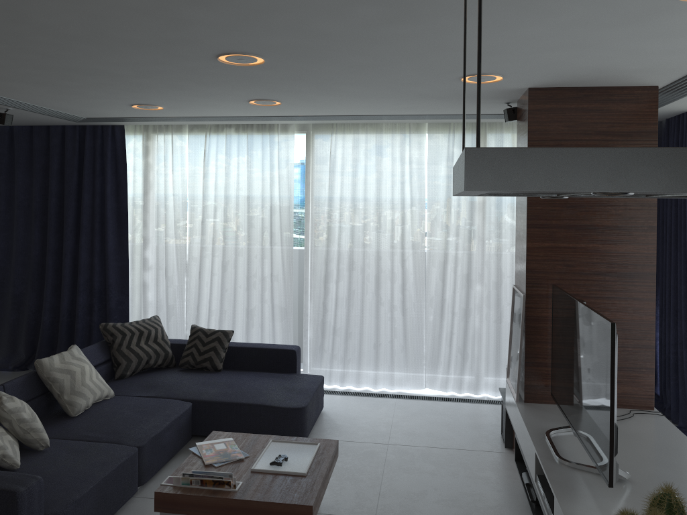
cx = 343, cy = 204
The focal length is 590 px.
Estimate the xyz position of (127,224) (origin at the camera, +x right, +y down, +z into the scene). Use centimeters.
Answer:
(-220, 20, 604)

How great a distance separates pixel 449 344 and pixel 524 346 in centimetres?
175

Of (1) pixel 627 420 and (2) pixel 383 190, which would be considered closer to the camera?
(1) pixel 627 420

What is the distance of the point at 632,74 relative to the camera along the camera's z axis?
11.3 feet

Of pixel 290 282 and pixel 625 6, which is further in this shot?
pixel 290 282

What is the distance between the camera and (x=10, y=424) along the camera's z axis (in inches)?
132

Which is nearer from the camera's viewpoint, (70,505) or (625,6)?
(625,6)

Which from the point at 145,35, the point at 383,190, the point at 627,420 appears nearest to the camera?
the point at 145,35

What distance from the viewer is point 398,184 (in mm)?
5671

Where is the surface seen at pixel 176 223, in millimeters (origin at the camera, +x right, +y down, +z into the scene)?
(-1698, 193, 6012)

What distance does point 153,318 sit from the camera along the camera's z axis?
5338 millimetres

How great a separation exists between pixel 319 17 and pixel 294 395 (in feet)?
10.2

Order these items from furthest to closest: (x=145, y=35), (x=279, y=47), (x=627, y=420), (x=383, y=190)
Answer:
(x=383, y=190) → (x=627, y=420) → (x=279, y=47) → (x=145, y=35)

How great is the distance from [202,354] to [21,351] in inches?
95.2

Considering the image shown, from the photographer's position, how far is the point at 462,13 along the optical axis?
2383 mm

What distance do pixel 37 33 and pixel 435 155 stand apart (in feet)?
12.0

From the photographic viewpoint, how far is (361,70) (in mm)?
3408

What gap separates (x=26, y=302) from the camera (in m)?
6.18

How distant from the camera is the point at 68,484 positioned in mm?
3057

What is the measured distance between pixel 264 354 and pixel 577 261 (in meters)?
2.78

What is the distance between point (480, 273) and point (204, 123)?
9.89 feet

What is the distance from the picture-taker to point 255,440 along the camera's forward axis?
359 cm

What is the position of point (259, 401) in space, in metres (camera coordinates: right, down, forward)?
(-0.63, 1.46, 4.41)
